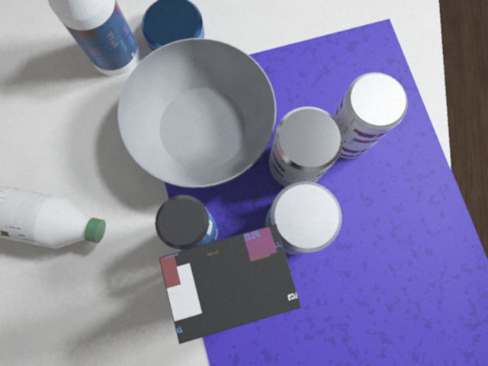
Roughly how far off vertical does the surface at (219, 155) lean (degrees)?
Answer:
90
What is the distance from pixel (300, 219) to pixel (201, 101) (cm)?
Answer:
23.8
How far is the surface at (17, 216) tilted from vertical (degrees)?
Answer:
86
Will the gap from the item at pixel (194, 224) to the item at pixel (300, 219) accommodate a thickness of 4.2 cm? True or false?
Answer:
true
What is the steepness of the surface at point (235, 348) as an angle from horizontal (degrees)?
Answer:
0
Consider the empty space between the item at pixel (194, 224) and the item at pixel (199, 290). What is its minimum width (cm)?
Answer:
0.6
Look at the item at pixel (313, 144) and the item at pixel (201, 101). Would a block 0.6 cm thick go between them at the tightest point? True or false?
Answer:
false
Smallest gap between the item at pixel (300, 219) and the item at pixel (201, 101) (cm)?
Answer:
4.8
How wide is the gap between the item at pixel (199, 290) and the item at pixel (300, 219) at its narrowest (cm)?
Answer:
0.7
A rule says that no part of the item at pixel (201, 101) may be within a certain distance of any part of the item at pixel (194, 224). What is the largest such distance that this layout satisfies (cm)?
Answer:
2.0
